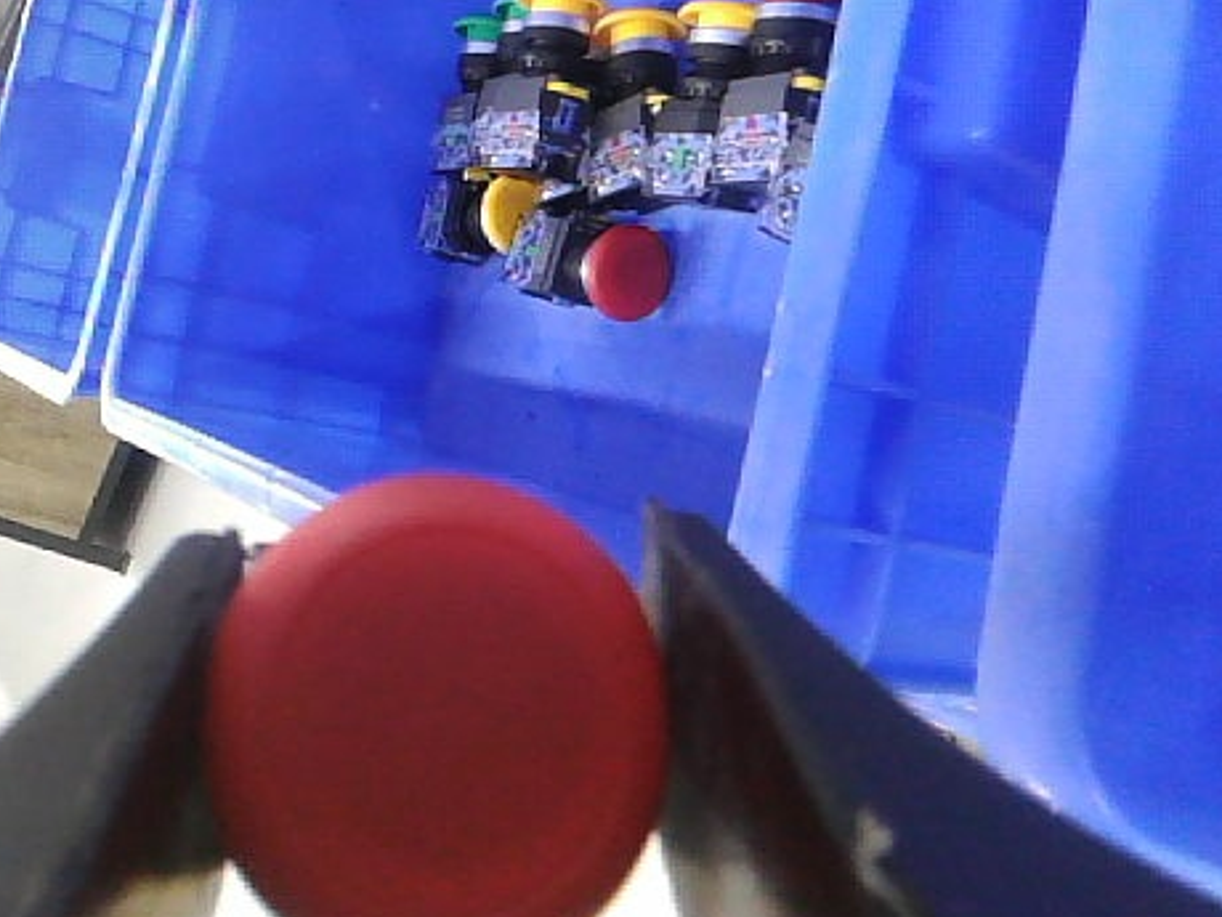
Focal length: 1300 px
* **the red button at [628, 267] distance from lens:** 51 centimeters.
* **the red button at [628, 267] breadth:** 3 centimeters.
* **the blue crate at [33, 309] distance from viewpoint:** 104 centimeters.
